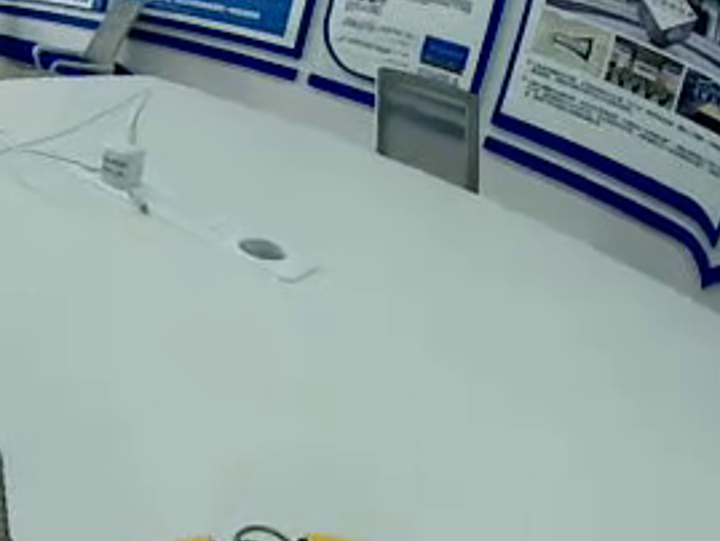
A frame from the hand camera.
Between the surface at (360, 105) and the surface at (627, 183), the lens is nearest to the surface at (627, 183).
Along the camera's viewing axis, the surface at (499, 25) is 6.3 ft out.
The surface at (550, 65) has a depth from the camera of 6.2 ft.
